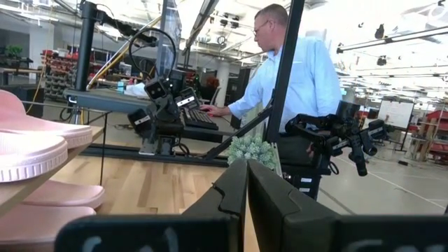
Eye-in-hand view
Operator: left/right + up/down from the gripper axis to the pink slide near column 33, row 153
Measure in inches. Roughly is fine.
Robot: 8 inches left / 2 inches down
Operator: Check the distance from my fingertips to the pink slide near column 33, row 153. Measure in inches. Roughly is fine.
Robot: About 9 inches
